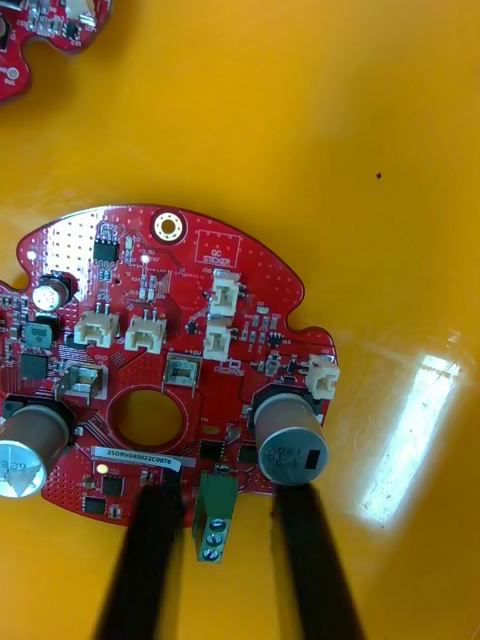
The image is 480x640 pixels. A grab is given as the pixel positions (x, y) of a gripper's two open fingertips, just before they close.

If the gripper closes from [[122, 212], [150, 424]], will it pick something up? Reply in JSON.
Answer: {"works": true}

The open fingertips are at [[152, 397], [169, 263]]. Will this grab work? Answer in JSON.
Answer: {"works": true}

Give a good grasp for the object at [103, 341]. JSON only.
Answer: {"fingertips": [[123, 384], [126, 269]]}

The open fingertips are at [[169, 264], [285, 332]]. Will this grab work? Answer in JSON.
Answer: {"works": true}

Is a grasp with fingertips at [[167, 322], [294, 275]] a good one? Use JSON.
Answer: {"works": false, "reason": "slips"}

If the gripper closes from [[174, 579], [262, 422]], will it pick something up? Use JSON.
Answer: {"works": false, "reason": "blocked"}

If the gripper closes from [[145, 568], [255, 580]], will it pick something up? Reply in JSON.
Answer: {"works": false, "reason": "misses"}

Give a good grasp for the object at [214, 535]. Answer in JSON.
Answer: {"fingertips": [[153, 500], [272, 513]]}

